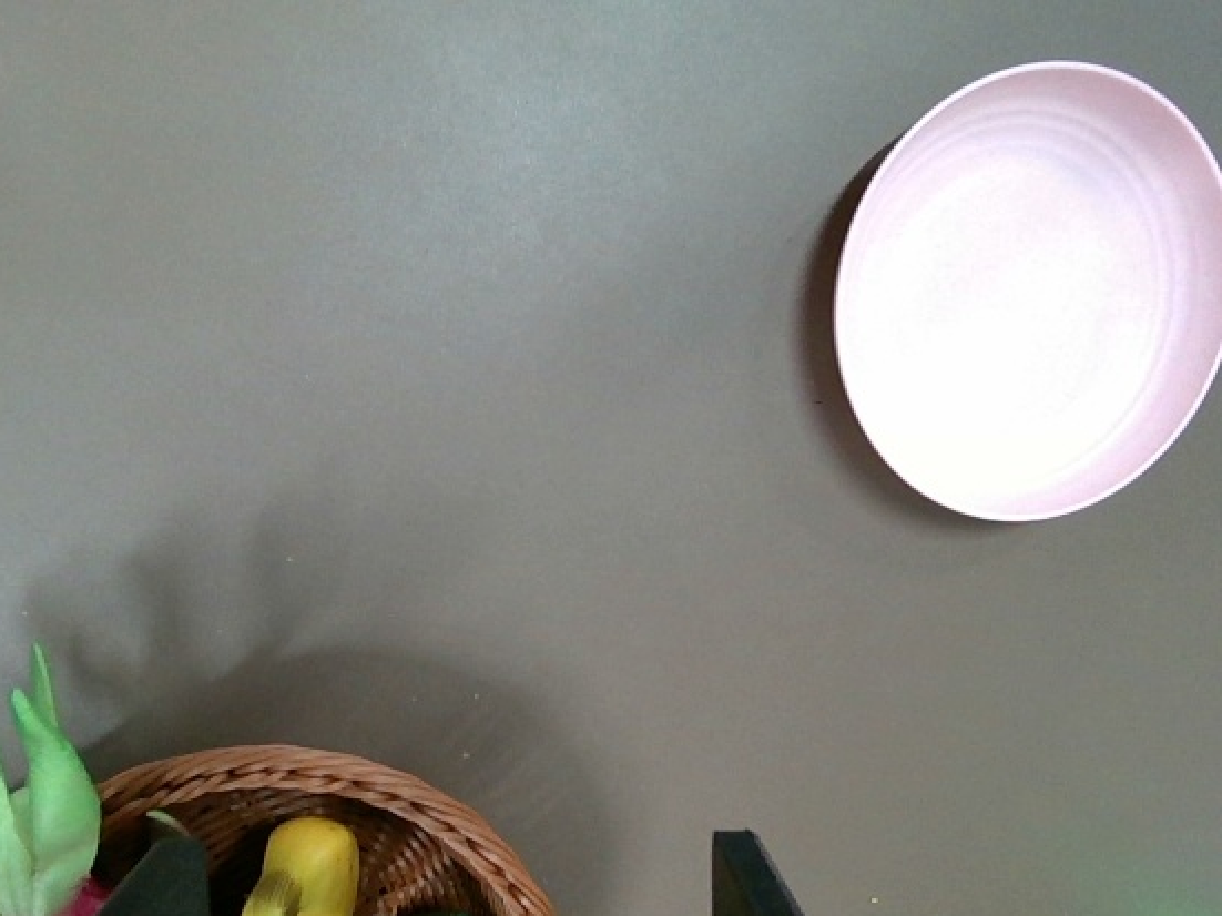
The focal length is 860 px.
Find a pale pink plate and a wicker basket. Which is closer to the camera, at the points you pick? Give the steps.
Pale pink plate: at (1032, 289), depth ~ 39.8 cm
Wicker basket: at (464, 817), depth ~ 33.5 cm
Compare the depths: 33.5 < 39.8
Answer: wicker basket
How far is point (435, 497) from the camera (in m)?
0.377
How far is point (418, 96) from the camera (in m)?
0.346
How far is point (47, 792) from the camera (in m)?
0.256
